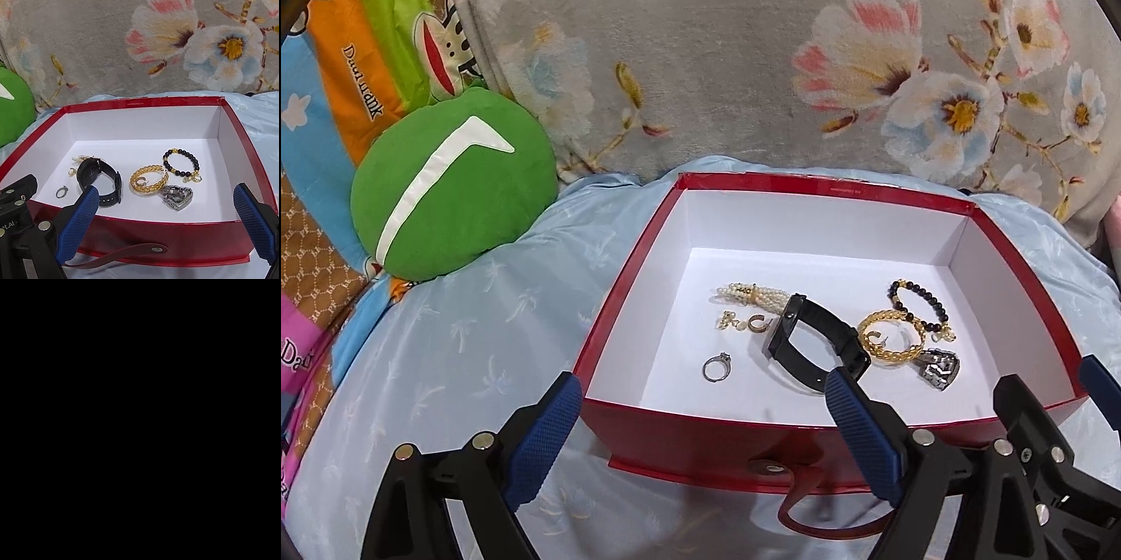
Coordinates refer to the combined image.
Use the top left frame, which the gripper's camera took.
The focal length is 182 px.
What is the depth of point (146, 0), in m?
0.32
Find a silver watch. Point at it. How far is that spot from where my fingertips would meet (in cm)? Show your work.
Where the fingertips would meet: pixel (168, 188), depth: about 12.9 cm
Silver watch: pixel (176, 197), depth: about 23.2 cm
Ahead = object depth - fingertip depth = 23.2 - 12.9 = 10.3 cm
Right of the fingertips: about 1.2 cm
Down from the fingertips: about 4.1 cm
Distance = sqrt(ahead^2 + right^2 + down^2) = sqrt(10.3^2 + 1.2^2 + 4.1^2) = 11.2 cm
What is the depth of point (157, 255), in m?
0.15
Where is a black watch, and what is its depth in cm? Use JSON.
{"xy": [100, 181], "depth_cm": 27.1}
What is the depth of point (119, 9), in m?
0.33
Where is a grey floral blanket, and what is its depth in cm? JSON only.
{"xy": [165, 15], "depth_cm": 34.4}
